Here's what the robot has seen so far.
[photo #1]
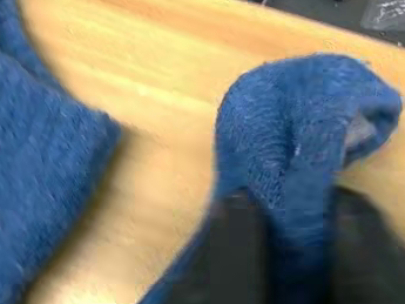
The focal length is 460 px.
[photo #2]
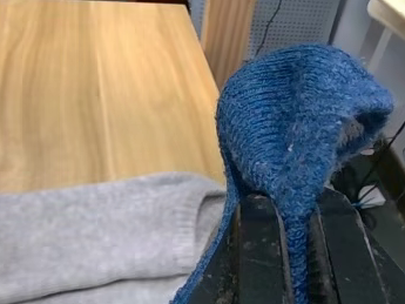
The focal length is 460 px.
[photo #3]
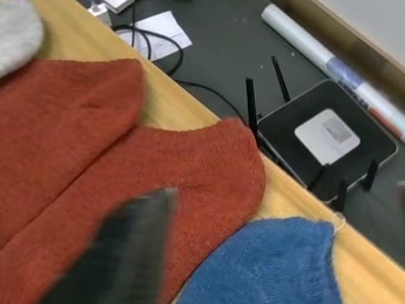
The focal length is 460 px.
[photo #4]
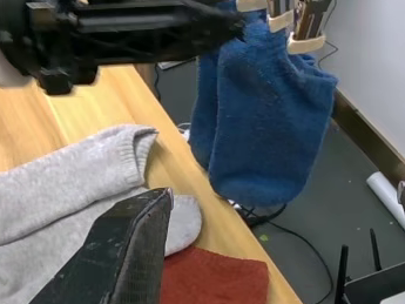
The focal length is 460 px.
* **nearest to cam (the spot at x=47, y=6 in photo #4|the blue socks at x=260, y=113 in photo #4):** spot at x=47, y=6 in photo #4
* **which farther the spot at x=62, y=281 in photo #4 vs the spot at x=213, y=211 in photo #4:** spot at x=213, y=211 in photo #4
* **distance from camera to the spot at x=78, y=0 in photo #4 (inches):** 8.1
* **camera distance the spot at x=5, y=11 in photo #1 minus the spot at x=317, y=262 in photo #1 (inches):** 1.7
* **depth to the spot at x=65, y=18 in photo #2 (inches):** 18.4
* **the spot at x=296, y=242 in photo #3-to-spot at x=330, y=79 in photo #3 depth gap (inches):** 32.5
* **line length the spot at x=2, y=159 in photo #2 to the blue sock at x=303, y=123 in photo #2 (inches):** 10.9
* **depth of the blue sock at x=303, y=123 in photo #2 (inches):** 3.7
